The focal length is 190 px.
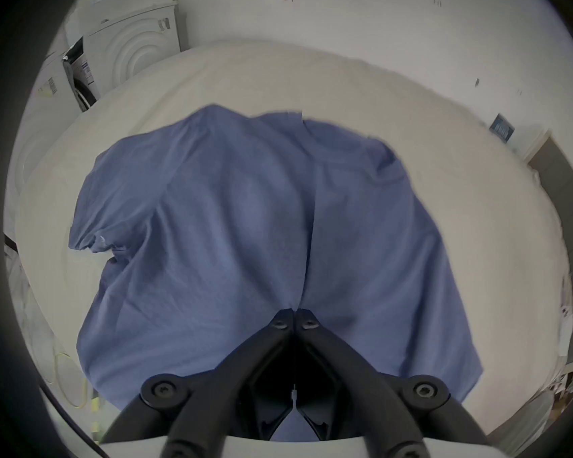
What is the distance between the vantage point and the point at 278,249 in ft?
0.51

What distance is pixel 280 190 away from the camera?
0.18 m

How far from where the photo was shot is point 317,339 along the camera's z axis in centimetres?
7.3

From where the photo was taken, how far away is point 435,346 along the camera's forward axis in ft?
0.40

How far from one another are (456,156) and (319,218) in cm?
33.4

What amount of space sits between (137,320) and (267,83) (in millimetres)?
409

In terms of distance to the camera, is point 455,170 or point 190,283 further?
point 455,170

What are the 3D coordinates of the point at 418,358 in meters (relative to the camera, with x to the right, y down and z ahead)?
(0.117, 0.118, 0.117)

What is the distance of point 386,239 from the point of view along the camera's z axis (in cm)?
16.7

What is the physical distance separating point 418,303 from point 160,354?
227mm

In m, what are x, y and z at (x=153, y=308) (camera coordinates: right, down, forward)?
(-0.111, 0.066, 0.125)

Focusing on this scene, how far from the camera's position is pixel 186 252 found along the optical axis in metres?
0.15

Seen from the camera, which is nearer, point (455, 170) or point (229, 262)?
point (229, 262)

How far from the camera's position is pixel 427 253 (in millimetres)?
163

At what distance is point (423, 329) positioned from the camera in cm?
12.9

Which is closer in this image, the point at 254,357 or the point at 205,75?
the point at 254,357

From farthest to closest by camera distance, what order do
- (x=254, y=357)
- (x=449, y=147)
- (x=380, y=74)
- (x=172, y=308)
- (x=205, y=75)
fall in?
(x=380, y=74) > (x=205, y=75) > (x=449, y=147) > (x=172, y=308) > (x=254, y=357)

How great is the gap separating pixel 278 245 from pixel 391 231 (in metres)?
0.11

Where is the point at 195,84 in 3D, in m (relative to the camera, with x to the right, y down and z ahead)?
(-0.194, -0.302, 0.296)

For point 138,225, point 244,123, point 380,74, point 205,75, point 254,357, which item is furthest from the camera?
point 380,74

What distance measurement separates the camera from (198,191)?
172 millimetres

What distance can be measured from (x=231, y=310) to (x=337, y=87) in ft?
1.38

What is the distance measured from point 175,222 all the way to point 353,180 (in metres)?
0.18
